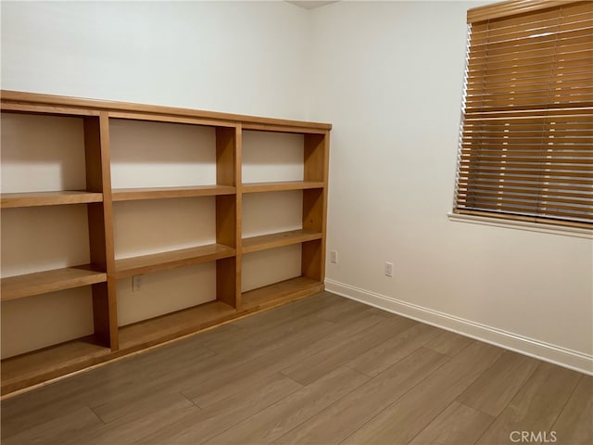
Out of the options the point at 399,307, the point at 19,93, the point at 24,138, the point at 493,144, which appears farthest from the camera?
the point at 399,307

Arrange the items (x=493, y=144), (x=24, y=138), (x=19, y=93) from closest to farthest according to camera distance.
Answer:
(x=19, y=93) → (x=24, y=138) → (x=493, y=144)

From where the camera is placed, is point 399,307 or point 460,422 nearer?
point 460,422

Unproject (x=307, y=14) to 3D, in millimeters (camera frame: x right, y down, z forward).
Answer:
(94, -1836, 3701)

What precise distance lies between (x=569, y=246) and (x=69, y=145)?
2.99 meters

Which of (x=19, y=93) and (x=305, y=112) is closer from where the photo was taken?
(x=19, y=93)

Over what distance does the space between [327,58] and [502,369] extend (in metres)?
2.73

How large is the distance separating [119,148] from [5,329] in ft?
3.96

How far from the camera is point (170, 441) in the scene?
1.82 metres

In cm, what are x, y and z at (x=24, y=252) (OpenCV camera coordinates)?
(-151, 17, 232)

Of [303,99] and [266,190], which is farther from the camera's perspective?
[303,99]

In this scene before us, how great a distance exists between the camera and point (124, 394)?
2.15 meters

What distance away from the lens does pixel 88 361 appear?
2.37 m

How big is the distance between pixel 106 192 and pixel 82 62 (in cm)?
79

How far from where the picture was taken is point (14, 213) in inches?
89.3

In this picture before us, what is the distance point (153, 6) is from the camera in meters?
2.68

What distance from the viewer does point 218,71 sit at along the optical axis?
3.12 meters

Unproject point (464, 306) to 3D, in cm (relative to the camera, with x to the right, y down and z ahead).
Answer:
(119, 59, 297)

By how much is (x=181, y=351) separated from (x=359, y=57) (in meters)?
2.59

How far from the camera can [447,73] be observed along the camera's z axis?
9.53ft

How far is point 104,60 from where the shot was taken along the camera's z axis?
8.23ft

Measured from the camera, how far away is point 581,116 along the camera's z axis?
239cm

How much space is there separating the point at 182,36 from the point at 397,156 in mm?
1772
